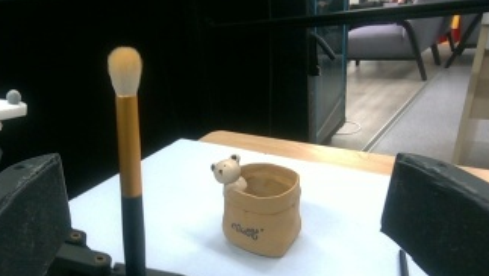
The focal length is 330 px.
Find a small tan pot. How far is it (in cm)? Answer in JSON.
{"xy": [262, 217], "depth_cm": 31.8}
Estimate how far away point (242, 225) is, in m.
0.34
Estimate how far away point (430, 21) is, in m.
2.91
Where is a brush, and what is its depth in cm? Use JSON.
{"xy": [123, 61], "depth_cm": 9.9}
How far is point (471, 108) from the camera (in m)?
1.31
